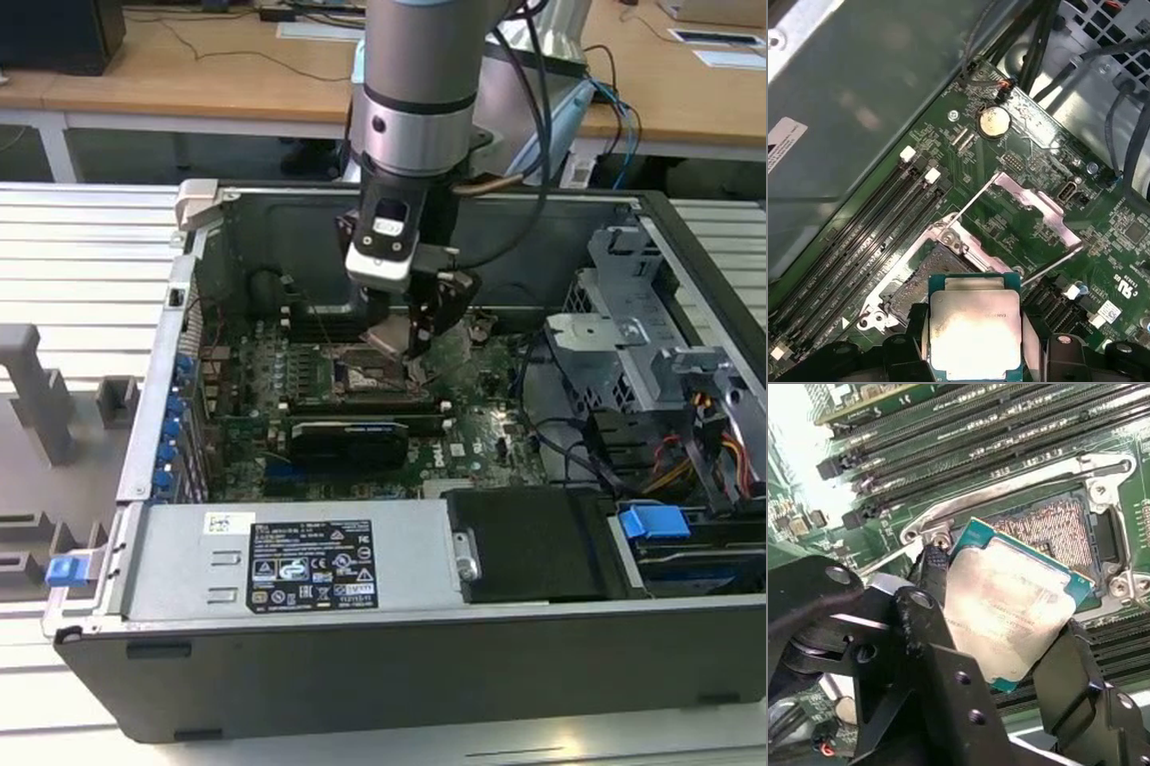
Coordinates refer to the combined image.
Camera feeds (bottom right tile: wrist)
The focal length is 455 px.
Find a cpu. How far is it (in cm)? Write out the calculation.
Pixel: (1005, 595)
Edges: (949, 555), (1051, 641)
Size in the image = √((1051 − 949)² + (641 − 555)²) = 133 px
True size ≈ 4.4 cm
Distance from the camera = focal length × true size / size in the image = 455 × 4.4 / 133 = 15.1 cm
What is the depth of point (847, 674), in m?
0.10
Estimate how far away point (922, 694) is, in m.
0.08
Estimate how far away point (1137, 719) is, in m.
0.11
